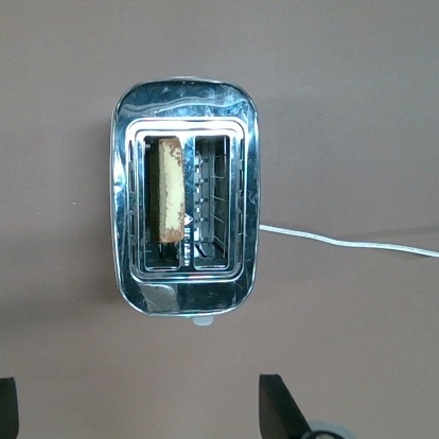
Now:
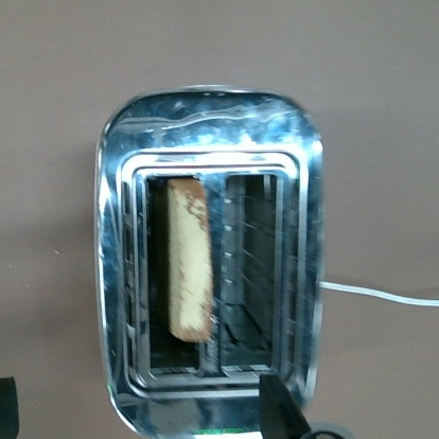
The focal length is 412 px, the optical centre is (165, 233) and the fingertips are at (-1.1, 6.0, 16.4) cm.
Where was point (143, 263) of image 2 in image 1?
[142, 195]
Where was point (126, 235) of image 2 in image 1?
[131, 175]
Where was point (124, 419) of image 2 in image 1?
[128, 301]
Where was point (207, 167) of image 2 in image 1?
[184, 130]
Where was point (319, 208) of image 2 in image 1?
[257, 158]
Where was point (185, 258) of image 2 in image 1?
[168, 183]
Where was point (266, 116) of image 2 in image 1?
[221, 97]
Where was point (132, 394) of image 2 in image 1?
[133, 282]
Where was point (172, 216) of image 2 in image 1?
[160, 161]
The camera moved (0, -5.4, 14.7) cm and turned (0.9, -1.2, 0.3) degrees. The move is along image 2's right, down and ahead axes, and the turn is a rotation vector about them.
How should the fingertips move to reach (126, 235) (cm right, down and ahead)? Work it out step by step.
In image 1: (131, 175)
Lens distortion: small
With the camera's turn undone = (131, 175) rotated by (-0.9, 1.2, -0.3) degrees = (139, 182)
Parallax in y = 182 - 235 = -53 px
Pixels from centre = 182 - 233 = -51 px
Depth = (focal length * move down - pixels from centre * move ahead) / parallax = (412 * (-5.4) - (-51) * 14.7) / (-53) = (-2224.8 - (-749.7)) / (-53) = -1475.1 / (-53) = 27.8 cm
Right of the camera = (x - centre x) * depth / focal length = (126 - 165) * 27.8 / 412 = -2.6 cm
Down from the camera = (y - centre y) * depth / focal length = (235 - 233) * 27.8 / 412 = 0.1 cm
Offset = (right, down, depth) - fingertips = (-2.6, 0.1, 27.8) - (-1.1, 6.0, 16.4) = (-1.5, -5.9, 11.4) cm
If I closed now, would that point be between the fingertips? no
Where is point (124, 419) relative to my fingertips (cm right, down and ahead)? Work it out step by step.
In image 1: (128, 301)
Lens distortion: small
With the camera's turn undone = (128, 301) rotated by (-0.9, 1.2, -0.3) degrees = (137, 308)
Parallax in y = 308 - 419 = -111 px
Pixels from centre = 308 - 233 = 75 px
Depth = (focal length * move down - pixels from centre * move ahead) / parallax = (412 * (-5.4) - 75 * 14.7) / (-111) = (-2224.8 - 1102.5) / (-111) = -3327.3 / (-111) = 30.0 cm
Right of the camera = (x - centre x) * depth / focal length = (124 - 165) * 30.0 / 412 = -3.0 cm
Down from the camera = (y - centre y) * depth / focal length = (419 - 233) * 30.0 / 412 = 13.5 cm
Offset = (right, down, depth) - fingertips = (-3.0, 13.5, 30.0) - (-1.1, 6.0, 16.4) = (-1.9, 7.5, 13.6) cm
If I closed now, would that point be between the fingertips? no
